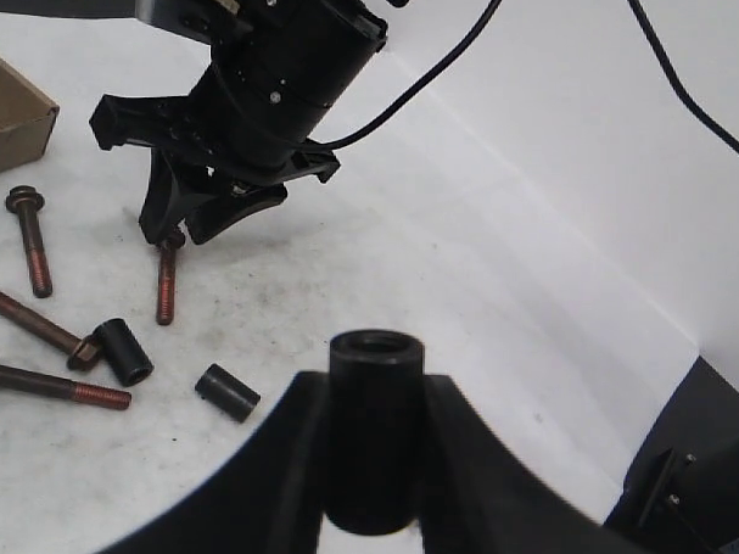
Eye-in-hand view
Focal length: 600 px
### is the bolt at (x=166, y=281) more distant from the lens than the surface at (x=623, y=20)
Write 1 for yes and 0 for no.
0

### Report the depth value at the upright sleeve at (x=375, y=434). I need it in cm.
Roughly 10.4 centimetres from the viewpoint.

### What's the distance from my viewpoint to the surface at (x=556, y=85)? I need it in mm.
Somewhere near 741 millimetres.

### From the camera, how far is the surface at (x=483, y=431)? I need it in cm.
Around 9.3 centimetres.

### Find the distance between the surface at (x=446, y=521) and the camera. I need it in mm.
It's about 88 millimetres away.

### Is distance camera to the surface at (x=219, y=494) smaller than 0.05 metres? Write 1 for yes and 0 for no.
0

